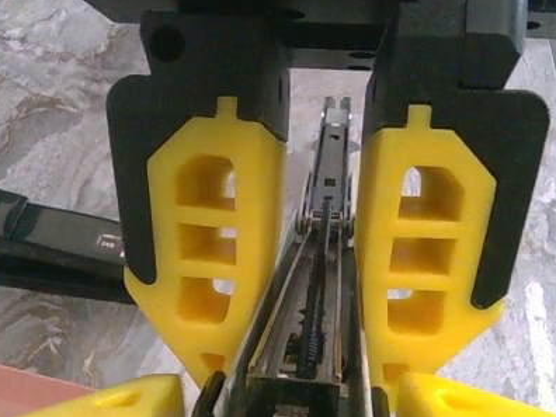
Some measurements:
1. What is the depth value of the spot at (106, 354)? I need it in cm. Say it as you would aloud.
Twenty-eight centimetres.
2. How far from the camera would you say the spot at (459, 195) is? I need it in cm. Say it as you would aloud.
Nine centimetres.
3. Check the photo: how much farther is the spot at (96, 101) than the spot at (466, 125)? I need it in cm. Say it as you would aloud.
Thirty centimetres.
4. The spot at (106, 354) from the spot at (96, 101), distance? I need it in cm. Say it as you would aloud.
Eighteen centimetres.
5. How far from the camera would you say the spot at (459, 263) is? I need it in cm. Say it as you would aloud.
Ten centimetres.
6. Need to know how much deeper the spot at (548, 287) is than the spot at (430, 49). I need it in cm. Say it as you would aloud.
Twenty centimetres.
